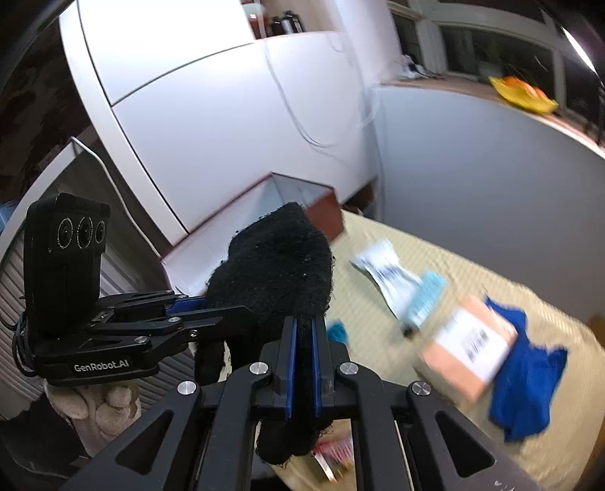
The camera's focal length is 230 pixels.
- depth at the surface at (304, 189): 417 mm
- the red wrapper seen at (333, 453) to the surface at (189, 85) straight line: 569 mm
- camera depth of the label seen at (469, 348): 185 mm
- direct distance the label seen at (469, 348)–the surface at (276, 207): 457 mm
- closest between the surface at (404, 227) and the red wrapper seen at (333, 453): the red wrapper seen at (333, 453)
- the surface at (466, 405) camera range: 176 mm
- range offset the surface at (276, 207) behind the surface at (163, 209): 160 mm
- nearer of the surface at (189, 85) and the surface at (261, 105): the surface at (189, 85)
